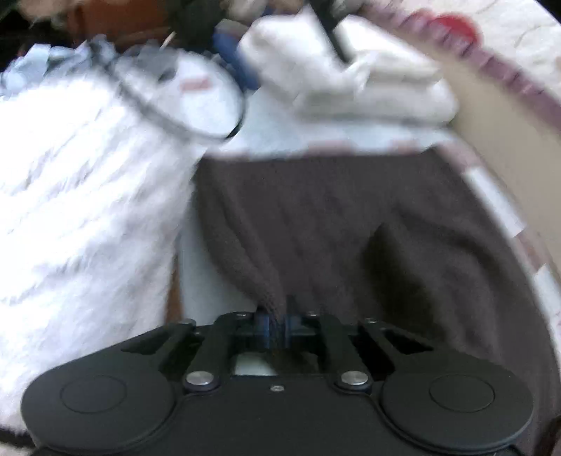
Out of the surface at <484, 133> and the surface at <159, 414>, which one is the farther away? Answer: surface at <484, 133>
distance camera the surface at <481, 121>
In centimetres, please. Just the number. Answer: 34.2
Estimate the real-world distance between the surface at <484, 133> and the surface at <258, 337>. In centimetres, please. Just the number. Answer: 52.1
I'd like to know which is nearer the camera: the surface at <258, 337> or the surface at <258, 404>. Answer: surface at <258, 404>
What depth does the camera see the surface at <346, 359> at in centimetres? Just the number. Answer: 6.3
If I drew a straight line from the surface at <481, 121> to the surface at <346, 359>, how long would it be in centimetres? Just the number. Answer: 52.2
